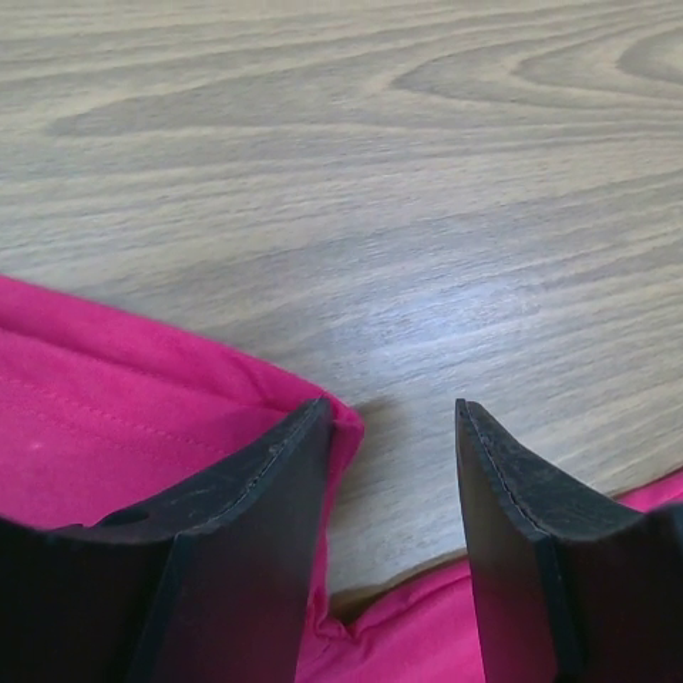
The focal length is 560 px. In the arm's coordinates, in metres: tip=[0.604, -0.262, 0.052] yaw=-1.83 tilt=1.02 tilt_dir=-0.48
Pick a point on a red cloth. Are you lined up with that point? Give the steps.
Red cloth: pixel (91, 406)
Spot straight below the gripper: (369, 408)
Gap right in the picture ~ -0.075 m
Gap up in the picture ~ 0.002 m
Picture right, in the arm's axes = (cos(yaw), sin(yaw)) = (cos(-1.83), sin(-1.83)) = (-0.256, -0.967)
Picture up, in the arm's axes = (-sin(yaw), cos(yaw)) = (0.967, -0.256)
Move = gap right * picture right + gap up * picture up = -0.075 * (-0.256, -0.967) + 0.002 * (0.967, -0.256) = (0.021, 0.072) m
Target = tip + move = (0.604, -0.262) + (0.021, 0.072) = (0.625, -0.190) m
Distance to move = sqrt(0.021**2 + 0.072**2) = 0.075 m
Lined up (within 0.02 m)? 0.075 >= 0.02, so no
